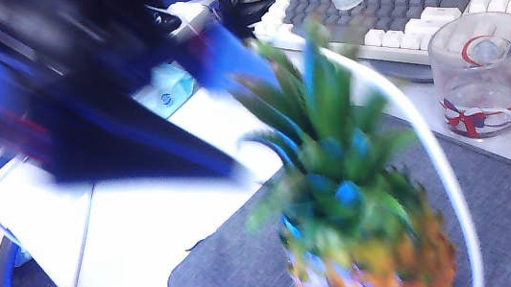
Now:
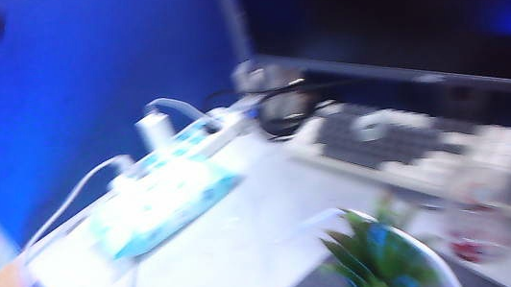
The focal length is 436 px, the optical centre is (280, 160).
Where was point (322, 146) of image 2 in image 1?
[290, 27]
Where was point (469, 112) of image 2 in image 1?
out of view
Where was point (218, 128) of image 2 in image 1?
[176, 23]
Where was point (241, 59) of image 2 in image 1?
out of view
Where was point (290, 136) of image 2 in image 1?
[254, 24]
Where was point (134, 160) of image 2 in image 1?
hidden
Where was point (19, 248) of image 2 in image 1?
out of view
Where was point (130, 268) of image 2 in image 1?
[84, 191]
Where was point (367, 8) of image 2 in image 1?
out of view
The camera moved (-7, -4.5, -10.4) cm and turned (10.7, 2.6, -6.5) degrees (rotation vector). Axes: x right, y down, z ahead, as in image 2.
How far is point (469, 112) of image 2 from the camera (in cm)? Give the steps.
Match in image 1: out of view, so can't triangulate
Depth by eye ≈ 65.7 cm
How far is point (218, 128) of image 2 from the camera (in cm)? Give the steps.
Match in image 1: (176, 23)
Lens distortion: small
With the camera's turn undone = (176, 23) rotated by (-10.7, -2.6, 6.5) degrees = (171, 96)
Disparity in x = 171 − 218 = -47 px
Pixels from centre = 171 − 280 = -109 px
Depth = (focal length × move right − pixels from centre × move ahead) ÷ disparity = (436 × (-7) − (-109) × (-10.4)) ÷ (-47) = (-3052 − 1133.6) ÷ (-47) = -4185.6 ÷ (-47) = 89.1 cm
